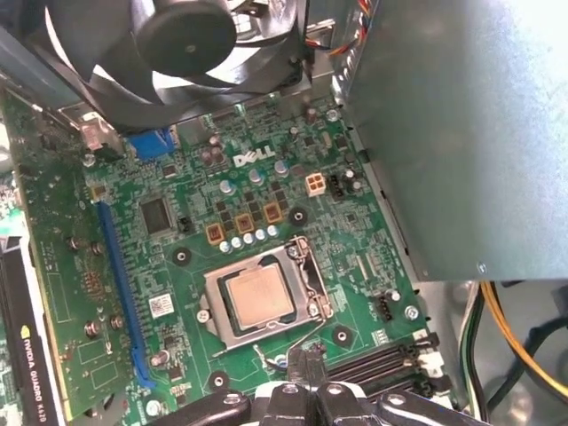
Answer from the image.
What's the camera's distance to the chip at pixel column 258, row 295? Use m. Maybe 0.205 metres.
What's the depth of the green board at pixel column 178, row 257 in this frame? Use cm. I'd estimate 21.5 centimetres.
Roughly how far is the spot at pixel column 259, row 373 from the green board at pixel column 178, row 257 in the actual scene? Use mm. It's about 83 millimetres.
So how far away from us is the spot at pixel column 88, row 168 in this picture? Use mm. 226 millimetres from the camera.
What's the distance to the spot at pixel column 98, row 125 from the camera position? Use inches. It's about 8.0 inches away.
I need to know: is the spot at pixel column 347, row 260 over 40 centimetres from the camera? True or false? false
